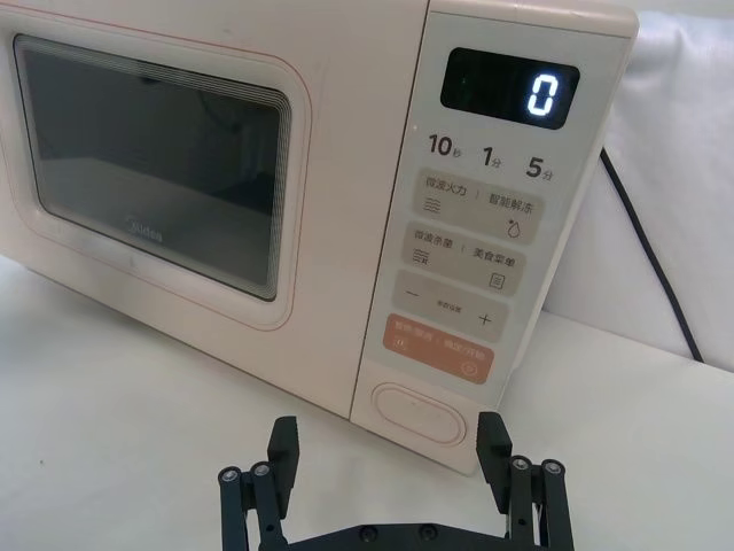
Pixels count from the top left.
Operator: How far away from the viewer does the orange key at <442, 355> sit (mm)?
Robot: 240
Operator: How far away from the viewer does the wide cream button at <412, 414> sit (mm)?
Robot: 263
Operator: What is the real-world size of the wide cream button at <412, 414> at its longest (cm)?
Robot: 5.7
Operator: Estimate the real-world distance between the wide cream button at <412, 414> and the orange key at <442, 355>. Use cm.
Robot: 4.6
